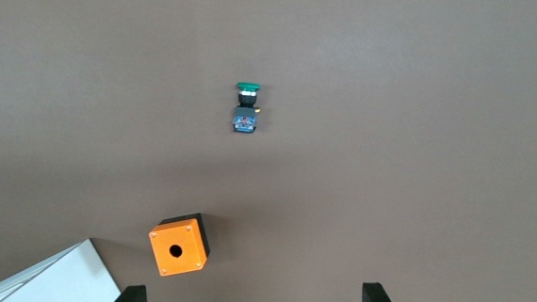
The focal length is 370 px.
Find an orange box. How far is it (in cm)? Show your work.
Position in the image: (179, 241)
Edges: (153, 251), (207, 239)
Span in pixels = √((207 - 153)² + (251 - 239)²) = 55 px
True span ≈ 8.8 cm
Depth = focal length · true span / span in pixels = 370 · 8.8 / 55 = 59.2 cm
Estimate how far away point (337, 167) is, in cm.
62.0
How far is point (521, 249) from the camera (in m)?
0.634
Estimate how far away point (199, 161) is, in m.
0.627
